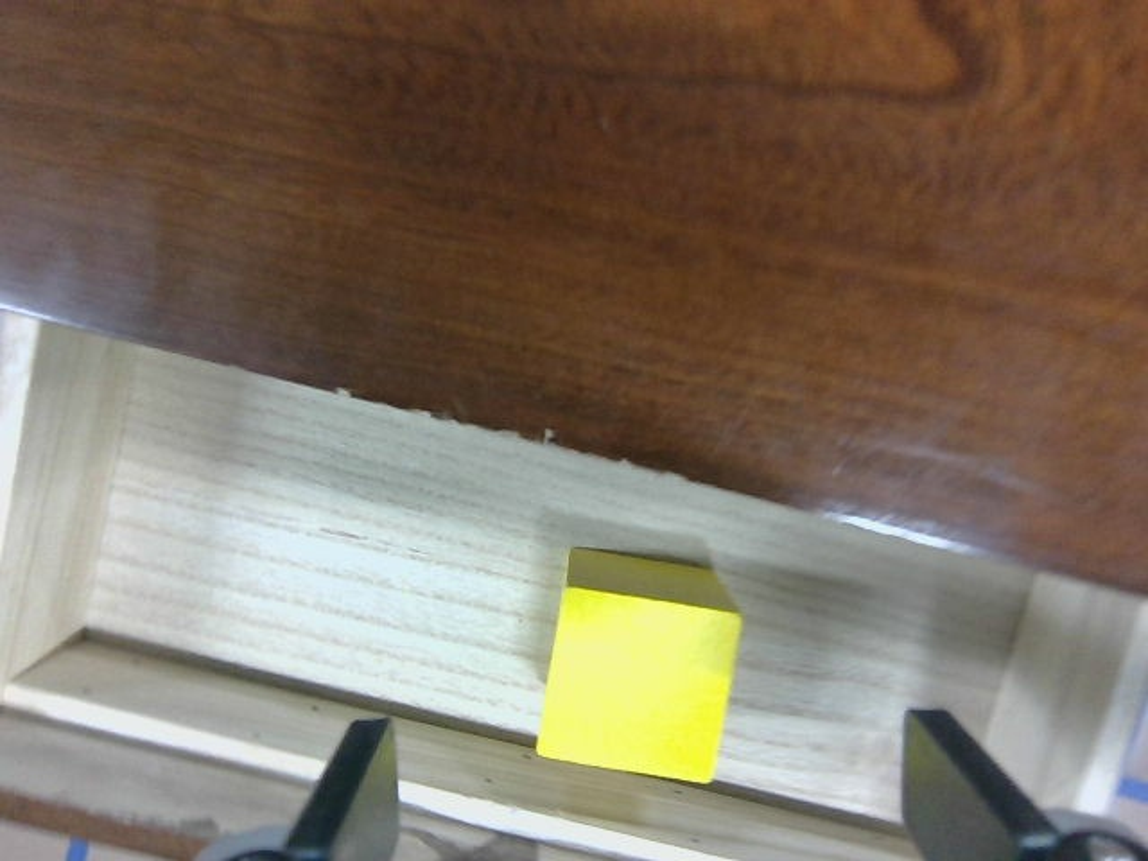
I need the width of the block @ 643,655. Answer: roughly 52 millimetres
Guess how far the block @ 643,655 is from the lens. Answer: roughly 239 millimetres
